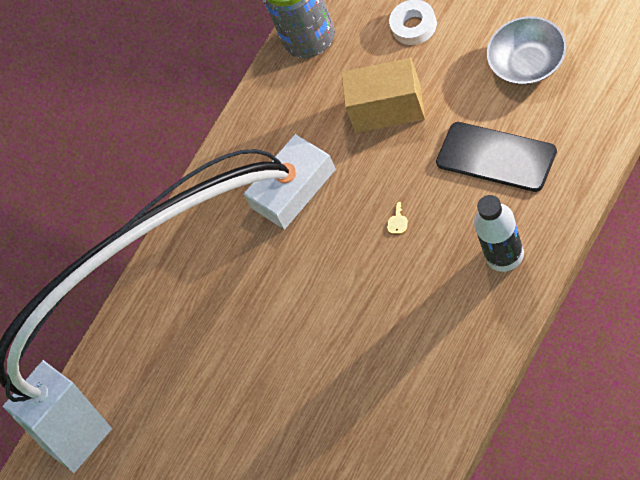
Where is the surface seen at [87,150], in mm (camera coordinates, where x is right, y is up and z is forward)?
(-477, 184, 3870)

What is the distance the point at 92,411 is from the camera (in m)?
2.436

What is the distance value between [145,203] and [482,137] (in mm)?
1339

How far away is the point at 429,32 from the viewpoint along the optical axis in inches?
104.93

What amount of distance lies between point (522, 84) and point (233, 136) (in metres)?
0.416

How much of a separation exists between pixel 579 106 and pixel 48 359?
1.464 metres

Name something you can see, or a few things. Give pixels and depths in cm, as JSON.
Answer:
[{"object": "phone", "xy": [496, 156], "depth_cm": 254.8}, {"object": "bowl", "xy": [526, 50], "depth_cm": 262.1}]

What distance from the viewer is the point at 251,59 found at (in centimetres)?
388.2

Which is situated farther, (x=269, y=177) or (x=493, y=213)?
(x=269, y=177)

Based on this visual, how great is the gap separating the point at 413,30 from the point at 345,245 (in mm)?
339

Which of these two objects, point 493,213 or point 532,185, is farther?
point 532,185

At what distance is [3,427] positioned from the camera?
3.611 meters

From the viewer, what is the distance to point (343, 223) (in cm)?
256.3

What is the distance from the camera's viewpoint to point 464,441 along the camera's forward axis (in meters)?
2.374

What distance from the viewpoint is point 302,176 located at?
256.3 cm

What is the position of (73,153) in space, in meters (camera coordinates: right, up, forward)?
(-0.507, 0.178, 3.875)

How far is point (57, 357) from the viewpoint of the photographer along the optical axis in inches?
143.93
